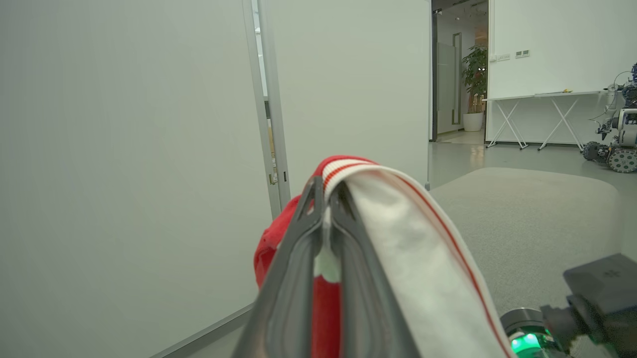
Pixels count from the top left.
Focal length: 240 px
Input: How far would I have to move to get from the surface at (299, 85) to the surface at (523, 87) in a straight line?
Output: Roughly 364.8 centimeters in a straight line.
Input: The surface at (239, 121) or the surface at (523, 87): which one is nearer the camera?
Output: Going with the surface at (239, 121).
Input: Nearer to camera: the surface at (361, 35), or the surface at (235, 62)?
Output: Should be the surface at (235, 62).
Input: The surface at (299, 85) is how far from the camera?
Output: About 83.3 centimeters from the camera.
Input: Checking: how far is the surface at (508, 136) from my camera right now?
Output: About 343.7 centimeters from the camera.
